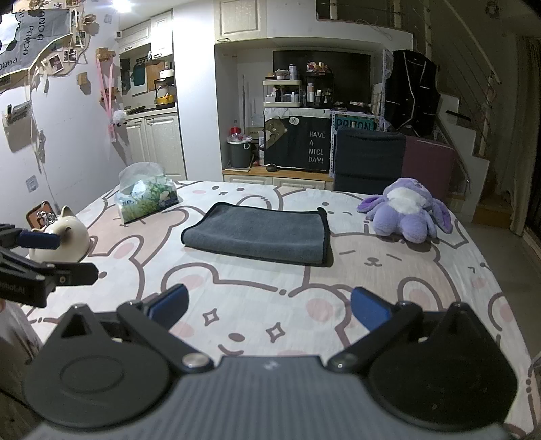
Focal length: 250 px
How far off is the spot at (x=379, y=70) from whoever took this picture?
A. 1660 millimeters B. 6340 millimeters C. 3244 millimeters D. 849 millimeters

A.

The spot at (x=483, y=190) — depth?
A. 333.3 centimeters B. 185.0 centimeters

B.

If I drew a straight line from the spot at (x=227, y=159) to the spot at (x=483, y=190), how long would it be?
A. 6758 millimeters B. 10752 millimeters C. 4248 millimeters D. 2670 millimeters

D.

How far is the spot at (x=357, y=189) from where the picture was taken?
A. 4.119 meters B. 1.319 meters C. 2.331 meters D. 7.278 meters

B.

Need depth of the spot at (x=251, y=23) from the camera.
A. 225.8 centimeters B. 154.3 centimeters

B.

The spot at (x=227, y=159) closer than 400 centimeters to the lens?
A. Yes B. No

A.

